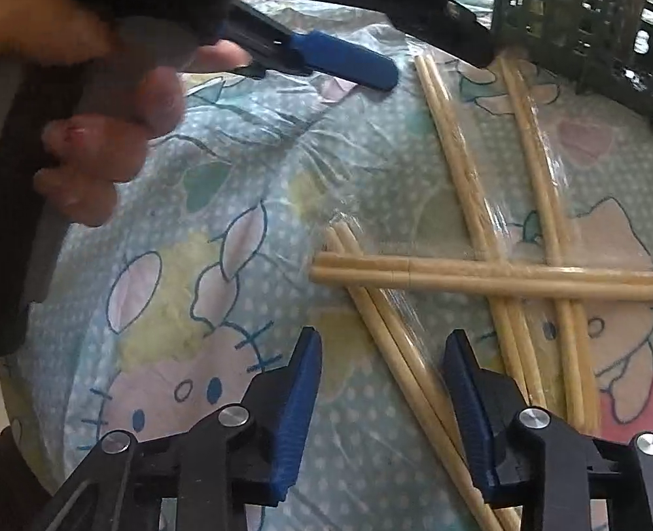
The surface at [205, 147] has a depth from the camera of 0.187 m.
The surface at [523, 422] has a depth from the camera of 0.071 m.
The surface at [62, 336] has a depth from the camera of 0.148 m.
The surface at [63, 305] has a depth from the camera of 0.156 m.
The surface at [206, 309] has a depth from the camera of 0.142 m.
